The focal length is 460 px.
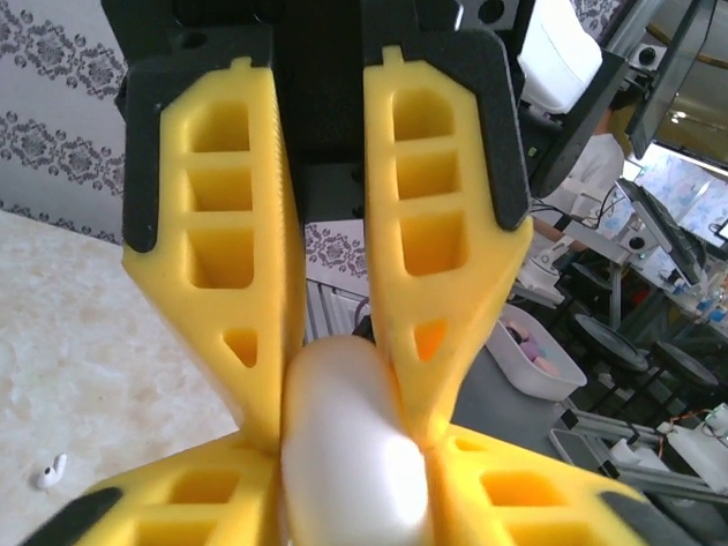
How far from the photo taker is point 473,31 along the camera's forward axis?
85mm

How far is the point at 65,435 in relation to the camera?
0.384m

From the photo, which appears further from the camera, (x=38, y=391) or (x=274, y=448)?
(x=38, y=391)

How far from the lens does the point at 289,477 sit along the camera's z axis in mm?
65

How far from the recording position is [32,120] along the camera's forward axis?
0.612 metres

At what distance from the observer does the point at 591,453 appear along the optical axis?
774mm

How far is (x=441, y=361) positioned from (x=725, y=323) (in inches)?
134.62

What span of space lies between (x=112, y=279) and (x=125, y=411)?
217 millimetres

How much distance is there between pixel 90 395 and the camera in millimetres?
428

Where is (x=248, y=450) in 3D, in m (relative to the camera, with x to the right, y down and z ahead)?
(-0.019, 0.029, 0.073)

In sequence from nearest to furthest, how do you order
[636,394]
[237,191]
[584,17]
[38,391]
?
[237,191] < [38,391] < [584,17] < [636,394]

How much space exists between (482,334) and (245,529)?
0.046 m

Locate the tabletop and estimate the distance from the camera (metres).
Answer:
(110, 343), 0.493 metres

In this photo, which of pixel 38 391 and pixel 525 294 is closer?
pixel 38 391

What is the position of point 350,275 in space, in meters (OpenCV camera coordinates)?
(-0.026, 0.004, 0.849)

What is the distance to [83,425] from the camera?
0.400 metres

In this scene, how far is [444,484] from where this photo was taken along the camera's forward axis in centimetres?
6.4

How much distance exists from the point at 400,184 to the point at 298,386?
3.9 cm
